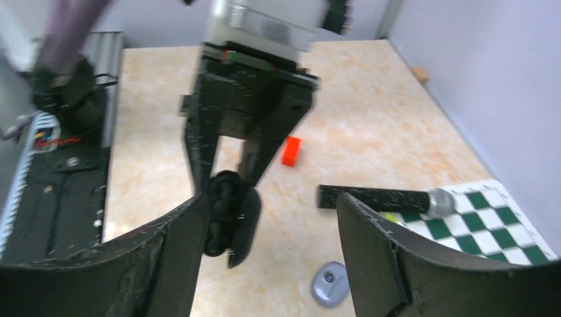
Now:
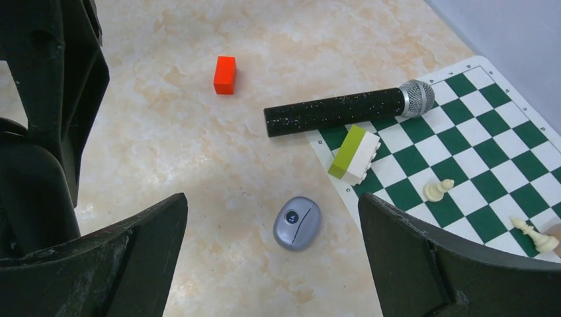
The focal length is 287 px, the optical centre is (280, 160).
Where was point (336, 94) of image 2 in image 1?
[374, 185]
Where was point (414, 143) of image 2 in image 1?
[433, 239]
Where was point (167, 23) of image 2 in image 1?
hidden
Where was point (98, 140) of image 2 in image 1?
[183, 178]
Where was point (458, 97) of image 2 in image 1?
[475, 210]
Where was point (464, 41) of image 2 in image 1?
[484, 165]
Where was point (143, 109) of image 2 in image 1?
[222, 163]
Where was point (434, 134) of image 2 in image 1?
[452, 236]
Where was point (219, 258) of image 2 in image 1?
[261, 298]
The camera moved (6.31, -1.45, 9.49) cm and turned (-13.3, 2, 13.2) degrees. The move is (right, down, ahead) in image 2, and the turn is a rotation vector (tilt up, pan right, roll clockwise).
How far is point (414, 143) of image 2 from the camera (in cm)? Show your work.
Same point in image 1: (433, 239)
Lens distortion: small
Corrected for the turn = (433, 239) rotated by (13.3, -2, -13.2) degrees = (423, 136)
Parallax in x = 423 − 414 = 9 px, too small to triangulate
Estimated depth ≈ 39.5 cm
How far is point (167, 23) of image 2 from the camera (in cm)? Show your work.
Same point in image 1: hidden, so can't triangulate
Estimated depth ≈ 47.1 cm
